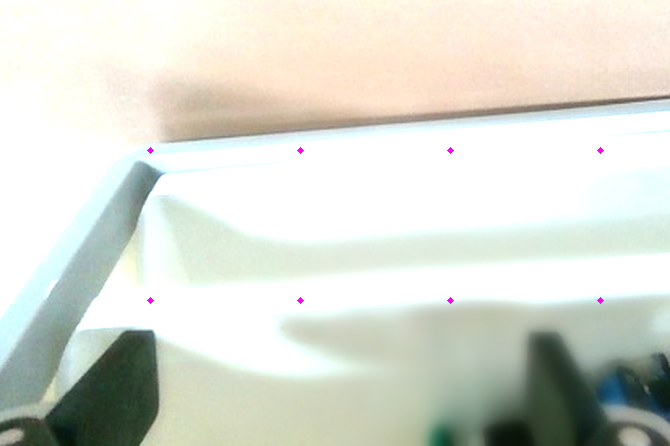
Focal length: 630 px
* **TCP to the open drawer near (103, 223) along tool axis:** 47mm.
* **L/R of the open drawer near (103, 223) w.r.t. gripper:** Left.
